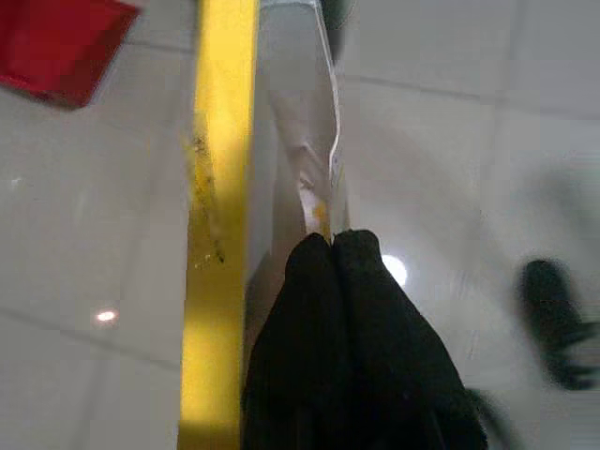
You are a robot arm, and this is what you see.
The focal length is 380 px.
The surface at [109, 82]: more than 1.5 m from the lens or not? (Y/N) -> N
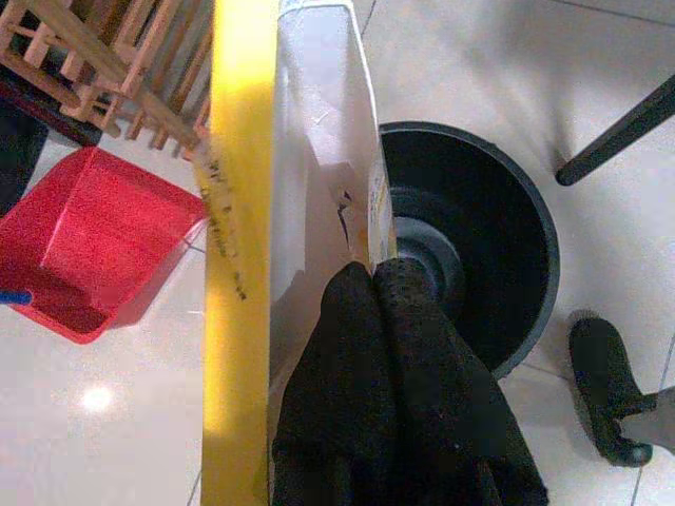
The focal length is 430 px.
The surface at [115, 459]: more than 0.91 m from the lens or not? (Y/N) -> N
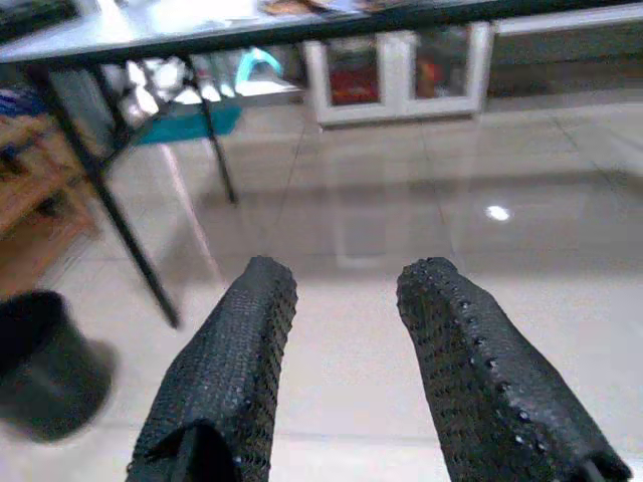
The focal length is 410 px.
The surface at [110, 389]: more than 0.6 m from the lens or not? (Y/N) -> Y
